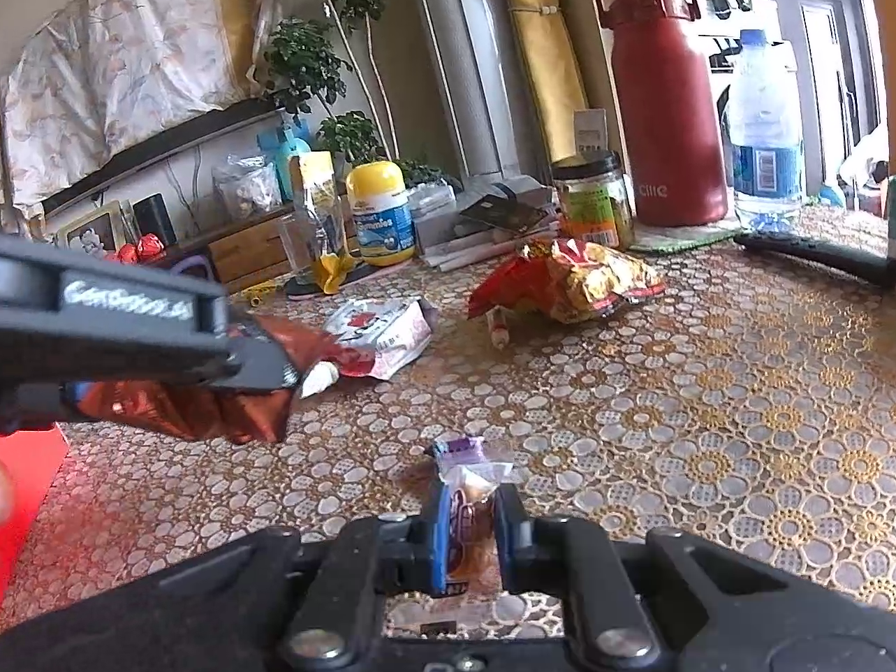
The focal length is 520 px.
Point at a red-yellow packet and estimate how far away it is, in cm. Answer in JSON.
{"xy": [570, 280], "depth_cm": 27.3}
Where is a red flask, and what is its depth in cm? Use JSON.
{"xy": [663, 88], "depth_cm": 39.6}
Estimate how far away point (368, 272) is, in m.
0.538
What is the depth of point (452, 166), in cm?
170.6
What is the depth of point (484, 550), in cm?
12.0
